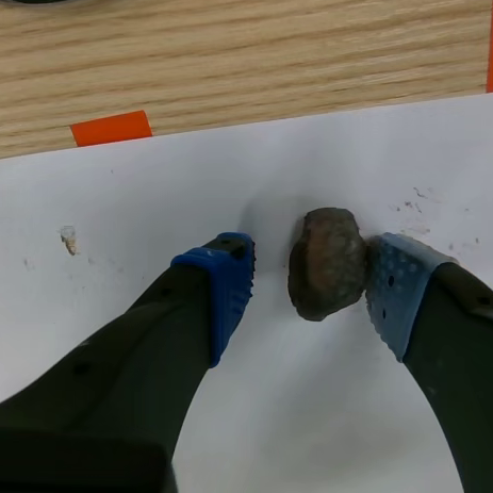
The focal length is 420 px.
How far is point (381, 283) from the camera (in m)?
0.121
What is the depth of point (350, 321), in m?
0.128
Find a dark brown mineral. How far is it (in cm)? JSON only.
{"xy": [327, 268], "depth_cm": 11.9}
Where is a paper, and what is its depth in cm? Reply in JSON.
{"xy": [308, 407], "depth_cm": 14.3}
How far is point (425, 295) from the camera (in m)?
0.103
